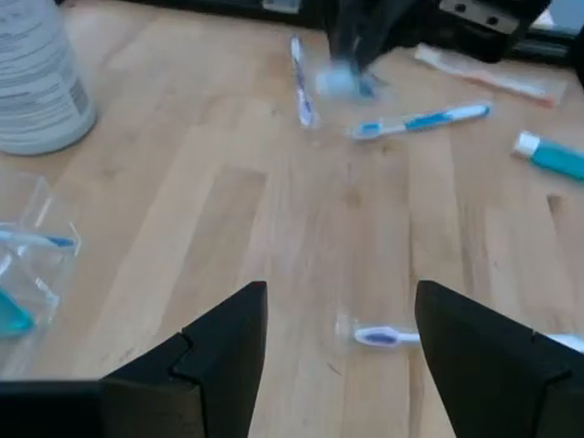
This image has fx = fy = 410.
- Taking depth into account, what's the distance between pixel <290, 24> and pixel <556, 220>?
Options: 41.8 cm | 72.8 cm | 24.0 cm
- 41.8 cm
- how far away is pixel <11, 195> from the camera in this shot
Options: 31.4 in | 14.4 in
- 14.4 in
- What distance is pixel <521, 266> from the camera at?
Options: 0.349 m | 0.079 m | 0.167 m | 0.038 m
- 0.349 m
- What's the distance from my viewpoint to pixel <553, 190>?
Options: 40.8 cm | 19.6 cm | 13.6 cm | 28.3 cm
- 40.8 cm
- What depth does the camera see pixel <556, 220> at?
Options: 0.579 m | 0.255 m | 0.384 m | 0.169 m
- 0.384 m
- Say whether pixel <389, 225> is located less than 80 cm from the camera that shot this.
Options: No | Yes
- Yes
